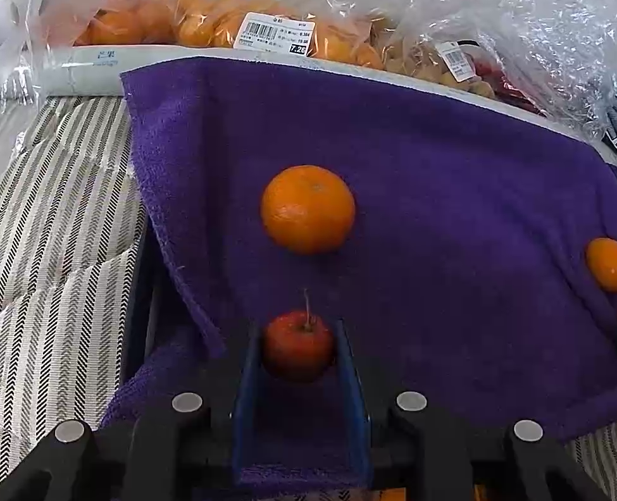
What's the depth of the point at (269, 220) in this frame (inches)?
6.3 in.
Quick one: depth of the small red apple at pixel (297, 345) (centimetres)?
11.0 cm.
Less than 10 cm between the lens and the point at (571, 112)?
No.
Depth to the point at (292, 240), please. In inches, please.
6.3 in.
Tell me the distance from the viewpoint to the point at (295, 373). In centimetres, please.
11.1 cm.
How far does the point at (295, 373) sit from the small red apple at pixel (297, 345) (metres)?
0.009 m.
